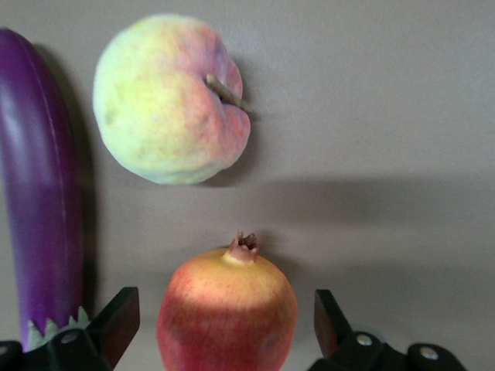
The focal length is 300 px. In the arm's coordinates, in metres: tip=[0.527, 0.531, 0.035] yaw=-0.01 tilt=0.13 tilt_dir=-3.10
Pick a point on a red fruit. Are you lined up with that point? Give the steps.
Red fruit: at (227, 316)
Where the gripper would land: (229, 295)
Gap right in the picture ≈ 0.004 m
Gap up in the picture ≈ 0.003 m
Picture right, in the arm's axes = (cos(yaw), sin(yaw)) = (cos(-0.01), sin(-0.01)) = (1.000, -0.010)
Picture up, in the arm's axes = (-sin(yaw), cos(yaw)) = (0.010, 1.000)
Move = gap right × picture right + gap up × picture up = 0.004 × (1.000, -0.010) + 0.003 × (0.010, 1.000) = (0.004, 0.003) m
New position = tip + move = (0.527, 0.531) + (0.004, 0.003) = (0.531, 0.534) m
Distance to move = √(0.004² + 0.003²) = 0.005 m
Lined up (within 0.02 m)? 0.005 < 0.02, so yes
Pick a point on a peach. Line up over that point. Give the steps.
Peach: at (167, 127)
Where the gripper would land: (229, 295)
Gap right in the picture ≈ -0.019 m
Gap up in the picture ≈ 0.089 m
Picture right, in the arm's axes = (cos(yaw), sin(yaw)) = (cos(-0.01), sin(-0.01)) = (1.000, -0.010)
Picture up, in the arm's axes = (-sin(yaw), cos(yaw)) = (0.010, 1.000)
Move = gap right × picture right + gap up × picture up = -0.019 × (1.000, -0.010) + 0.089 × (0.010, 1.000) = (-0.018, 0.089) m
New position = tip + move = (0.527, 0.531) + (-0.018, 0.089) = (0.509, 0.620) m
Distance to move = √((-0.018)² + 0.089²) = 0.091 m
Lined up before the move (within 0.02 m)? 0.091 ≥ 0.02, so no
